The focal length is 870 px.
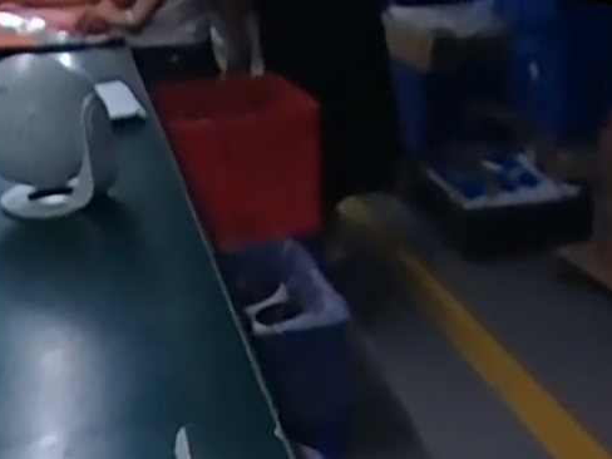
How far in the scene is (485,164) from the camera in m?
2.279

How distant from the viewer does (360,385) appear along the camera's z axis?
1.548 m

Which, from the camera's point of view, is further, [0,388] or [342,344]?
[342,344]

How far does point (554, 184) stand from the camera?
8.138ft

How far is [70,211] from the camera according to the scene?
73.0 cm

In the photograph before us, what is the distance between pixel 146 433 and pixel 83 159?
0.341m

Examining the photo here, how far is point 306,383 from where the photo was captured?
1.503 metres

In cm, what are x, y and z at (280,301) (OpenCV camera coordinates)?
(-5.1, 14.3, 171.0)

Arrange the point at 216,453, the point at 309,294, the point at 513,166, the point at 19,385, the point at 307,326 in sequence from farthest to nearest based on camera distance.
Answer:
the point at 513,166 > the point at 309,294 > the point at 307,326 > the point at 19,385 > the point at 216,453

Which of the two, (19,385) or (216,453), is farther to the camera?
(19,385)

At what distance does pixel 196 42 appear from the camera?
205.9 cm

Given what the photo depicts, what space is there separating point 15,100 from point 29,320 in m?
0.211

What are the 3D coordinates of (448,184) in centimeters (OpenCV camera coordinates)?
(38.2, -12.0, 233.4)

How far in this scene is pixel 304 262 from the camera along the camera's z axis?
1.656 m

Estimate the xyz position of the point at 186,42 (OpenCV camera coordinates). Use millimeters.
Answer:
(-285, -446, 2056)

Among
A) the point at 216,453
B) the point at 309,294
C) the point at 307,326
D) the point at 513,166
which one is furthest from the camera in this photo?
the point at 513,166

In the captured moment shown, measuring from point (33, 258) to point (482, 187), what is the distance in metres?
1.795

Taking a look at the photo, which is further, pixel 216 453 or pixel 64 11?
pixel 64 11

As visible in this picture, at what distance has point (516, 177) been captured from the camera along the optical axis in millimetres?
2414

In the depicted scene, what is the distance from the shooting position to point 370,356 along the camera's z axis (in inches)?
61.31

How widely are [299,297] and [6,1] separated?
93.6cm

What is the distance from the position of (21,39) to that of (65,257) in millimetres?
1168

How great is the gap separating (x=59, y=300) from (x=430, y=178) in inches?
74.32
